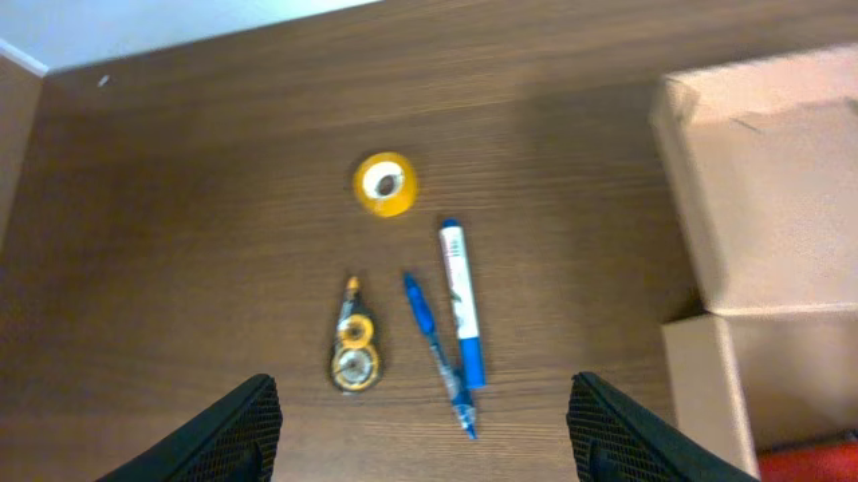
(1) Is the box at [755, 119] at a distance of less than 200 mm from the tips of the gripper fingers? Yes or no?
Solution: no
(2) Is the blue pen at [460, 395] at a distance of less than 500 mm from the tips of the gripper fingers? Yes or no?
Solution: yes
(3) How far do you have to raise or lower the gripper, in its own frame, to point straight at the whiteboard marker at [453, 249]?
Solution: 94 mm down
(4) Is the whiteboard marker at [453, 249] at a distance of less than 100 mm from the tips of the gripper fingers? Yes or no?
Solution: no
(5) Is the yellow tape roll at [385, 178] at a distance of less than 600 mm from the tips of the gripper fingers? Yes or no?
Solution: yes
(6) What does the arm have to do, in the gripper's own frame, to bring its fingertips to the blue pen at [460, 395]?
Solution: 24 mm right, 186 mm down and 183 mm forward
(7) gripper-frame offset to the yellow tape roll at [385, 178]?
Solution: 42 mm left, 55 mm down and 326 mm forward
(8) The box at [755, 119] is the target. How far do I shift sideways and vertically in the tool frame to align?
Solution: 210 mm right and 21 mm up
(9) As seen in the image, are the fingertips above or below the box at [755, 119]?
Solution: below
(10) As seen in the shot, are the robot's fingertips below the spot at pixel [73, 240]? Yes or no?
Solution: yes
